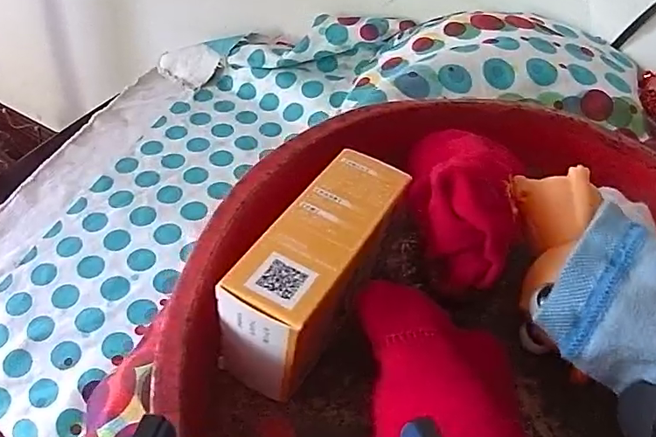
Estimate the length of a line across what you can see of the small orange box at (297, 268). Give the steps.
Real size ~ 10.1 cm
Edge pixels: (236, 377), (363, 153)
Apparent size = sqrt((363 - 236)**2 + (377 - 153)**2) = 257 px
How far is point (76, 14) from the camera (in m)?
0.825
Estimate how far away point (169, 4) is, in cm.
69.4
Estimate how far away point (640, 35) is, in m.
0.373
